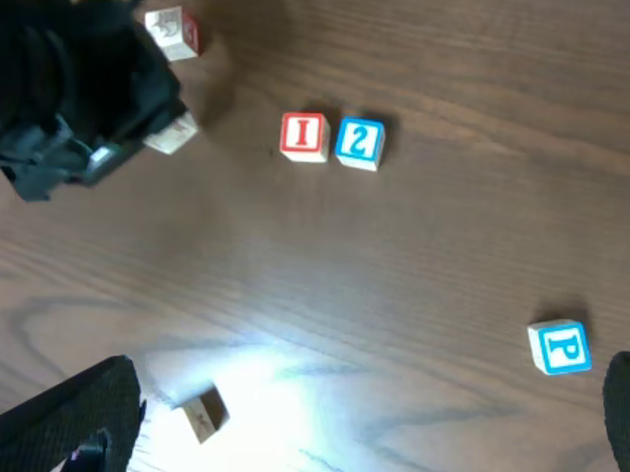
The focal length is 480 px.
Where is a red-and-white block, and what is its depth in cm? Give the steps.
Position in the image: (304, 130)
Opposite edges: (305, 113), (305, 161)
Size in the image = 161 - 113 = 48 px
Physical size: about 3.4 cm
Distance from the camera = focal length * physical size / size in the image = 480 * 3.4 / 48 = 34.0 cm
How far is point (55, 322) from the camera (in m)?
0.39
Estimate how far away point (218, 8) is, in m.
0.40
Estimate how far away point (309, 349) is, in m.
0.36
